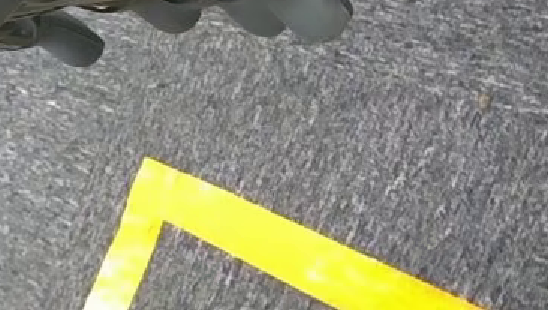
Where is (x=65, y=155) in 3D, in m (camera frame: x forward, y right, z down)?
(0.745, -0.249, 0.000)

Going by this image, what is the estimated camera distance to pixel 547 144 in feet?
1.801

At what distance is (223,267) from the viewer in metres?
0.640

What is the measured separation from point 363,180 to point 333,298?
11.1 centimetres

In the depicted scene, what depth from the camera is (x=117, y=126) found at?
0.720 m

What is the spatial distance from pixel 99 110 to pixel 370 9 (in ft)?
1.047

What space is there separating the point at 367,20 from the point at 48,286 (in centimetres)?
45.7

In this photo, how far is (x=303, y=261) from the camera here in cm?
61.0

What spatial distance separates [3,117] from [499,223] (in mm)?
591

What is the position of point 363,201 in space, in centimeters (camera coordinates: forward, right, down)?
(59.7, 7.8, 4.3)

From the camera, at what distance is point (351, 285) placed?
0.588 metres

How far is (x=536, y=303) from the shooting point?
53.2 centimetres

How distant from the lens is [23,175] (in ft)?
2.516

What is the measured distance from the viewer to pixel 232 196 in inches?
25.64

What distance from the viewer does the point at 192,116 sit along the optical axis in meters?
0.683

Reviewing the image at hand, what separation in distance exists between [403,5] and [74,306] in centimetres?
46.8

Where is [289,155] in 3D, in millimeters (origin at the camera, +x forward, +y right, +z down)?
(633, 13, 1)

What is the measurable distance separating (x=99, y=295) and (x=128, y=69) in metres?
0.257
